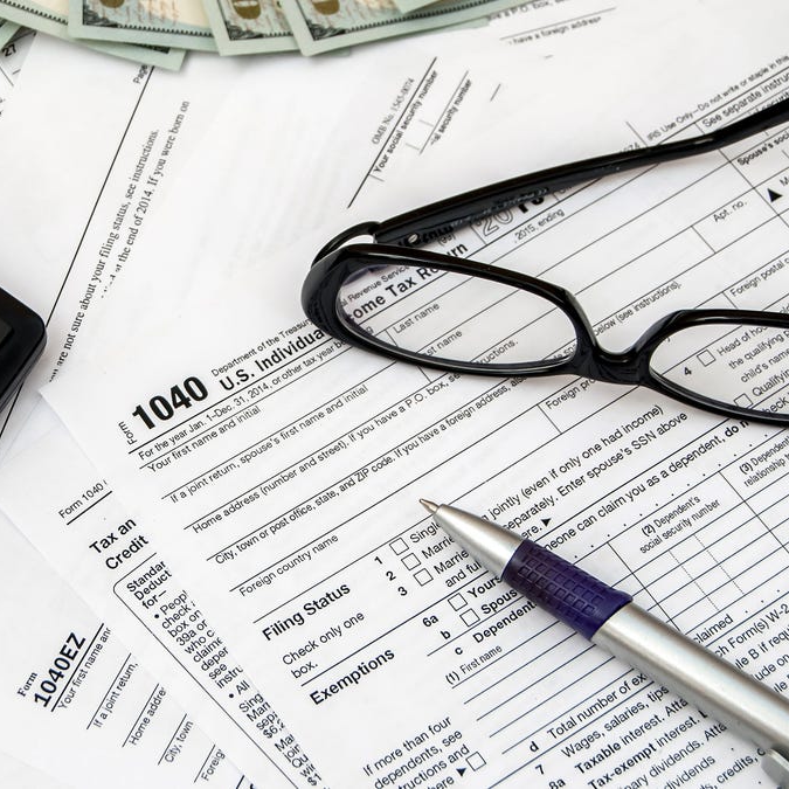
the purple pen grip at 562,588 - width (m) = 0.011
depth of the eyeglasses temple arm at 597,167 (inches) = 14.5
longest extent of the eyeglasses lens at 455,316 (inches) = 2.2
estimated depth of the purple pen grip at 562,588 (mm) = 332
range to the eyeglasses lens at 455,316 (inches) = 14.5
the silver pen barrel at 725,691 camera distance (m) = 0.325
